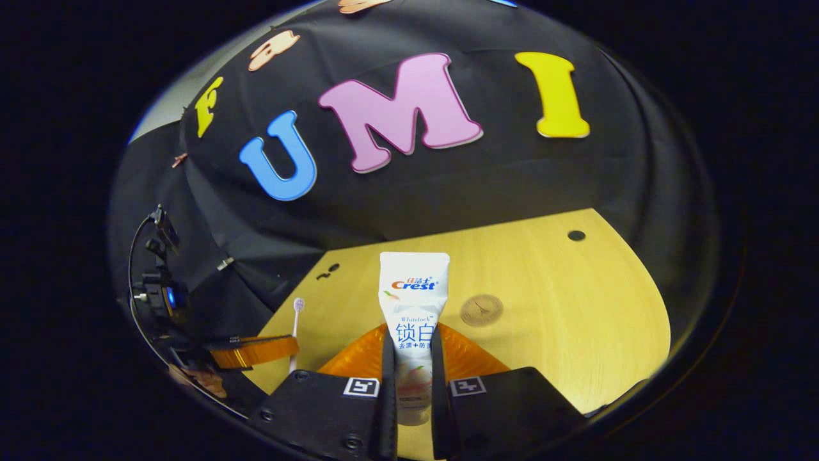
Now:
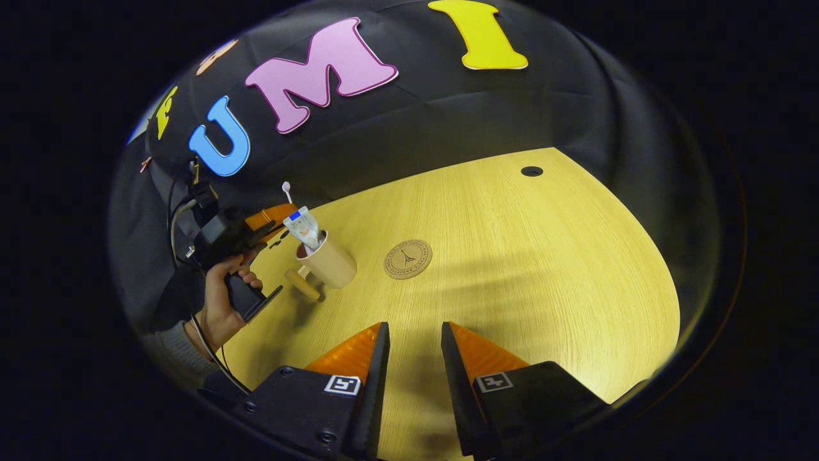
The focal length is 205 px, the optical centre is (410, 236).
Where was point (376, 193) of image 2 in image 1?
[437, 241]
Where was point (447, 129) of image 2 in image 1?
[511, 191]
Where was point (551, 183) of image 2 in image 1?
[591, 248]
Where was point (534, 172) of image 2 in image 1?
[578, 237]
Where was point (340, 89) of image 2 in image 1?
[426, 139]
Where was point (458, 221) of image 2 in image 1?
[521, 280]
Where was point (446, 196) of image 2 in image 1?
[508, 255]
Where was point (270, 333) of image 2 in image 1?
hidden
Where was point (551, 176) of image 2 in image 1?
[591, 241]
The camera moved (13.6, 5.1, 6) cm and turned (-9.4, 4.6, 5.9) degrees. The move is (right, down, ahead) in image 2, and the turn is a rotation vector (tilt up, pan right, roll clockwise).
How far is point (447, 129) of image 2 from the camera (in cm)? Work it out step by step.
Match in image 1: (511, 191)
Lens distortion: too large to triangulate
Depth ≈ 46.2 cm
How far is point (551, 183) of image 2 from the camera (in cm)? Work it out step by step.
Match in image 1: (591, 248)
Lens distortion: too large to triangulate
Depth ≈ 34.4 cm
